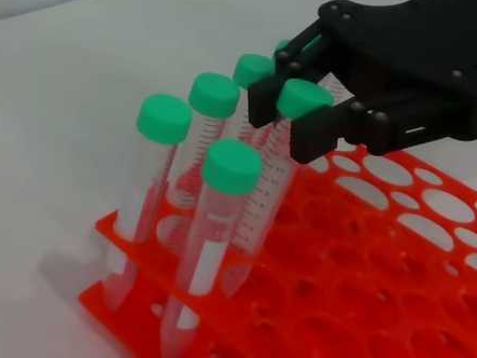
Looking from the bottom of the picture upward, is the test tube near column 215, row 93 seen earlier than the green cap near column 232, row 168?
no
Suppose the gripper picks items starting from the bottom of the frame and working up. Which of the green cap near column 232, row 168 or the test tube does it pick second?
the test tube
